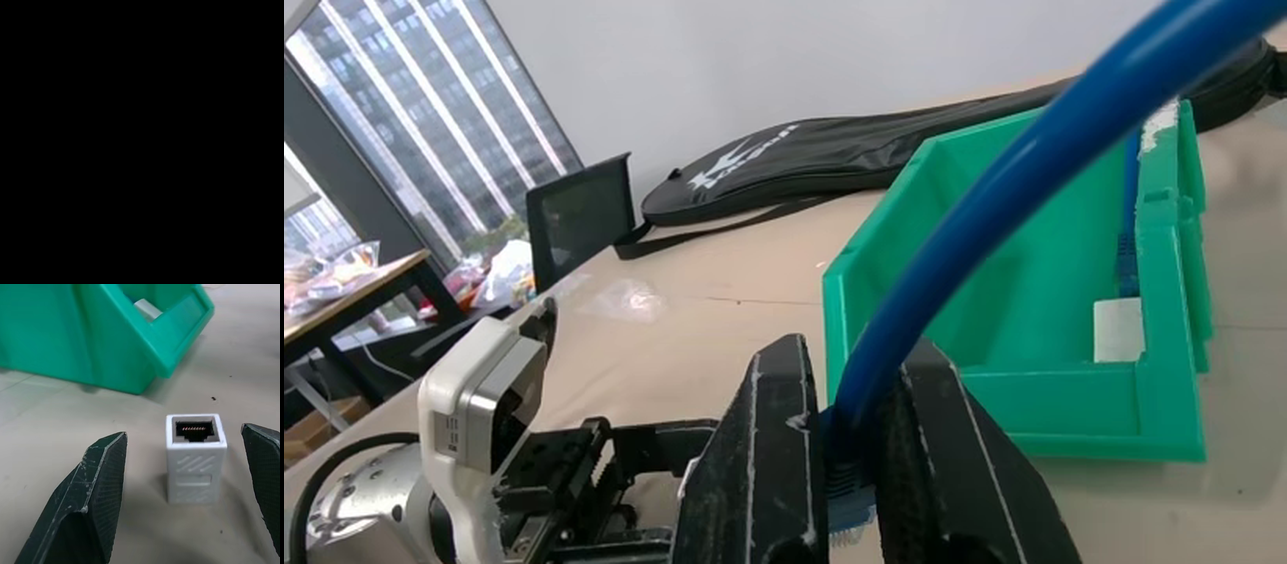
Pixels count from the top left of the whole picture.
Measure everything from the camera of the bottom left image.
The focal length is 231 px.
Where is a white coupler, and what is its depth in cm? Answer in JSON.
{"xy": [195, 457], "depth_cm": 8.1}
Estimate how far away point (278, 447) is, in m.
0.07
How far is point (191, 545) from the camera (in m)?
0.08
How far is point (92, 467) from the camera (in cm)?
6.8
